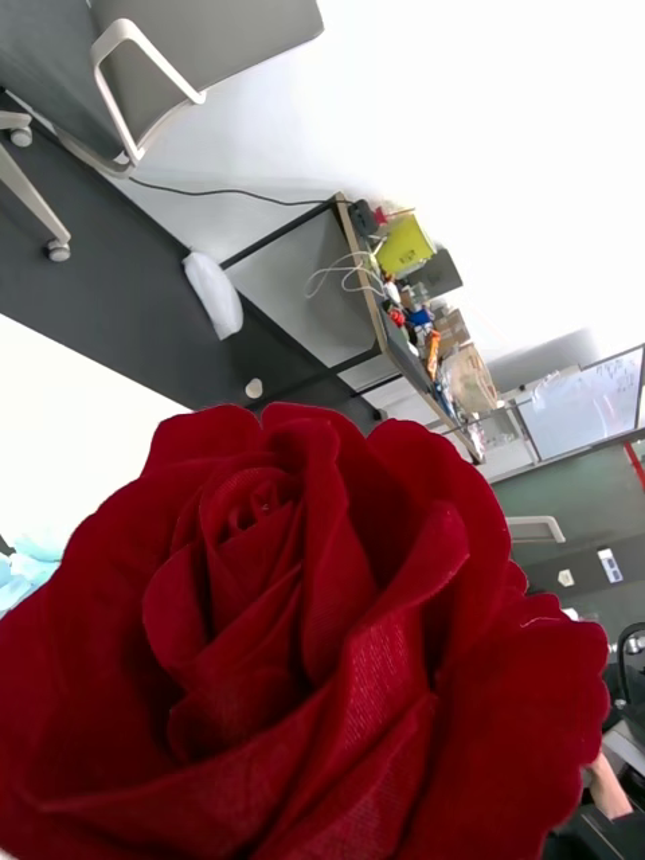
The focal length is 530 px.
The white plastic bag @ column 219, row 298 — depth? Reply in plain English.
The white plastic bag @ column 219, row 298 has a depth from the camera of 88.5 inches.
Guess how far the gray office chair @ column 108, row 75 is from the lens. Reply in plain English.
The gray office chair @ column 108, row 75 appears at a camera distance of 42.4 inches.
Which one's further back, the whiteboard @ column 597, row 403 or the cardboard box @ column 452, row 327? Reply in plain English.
When the whiteboard @ column 597, row 403 and the cardboard box @ column 452, row 327 are compared by camera distance, the farther is the whiteboard.
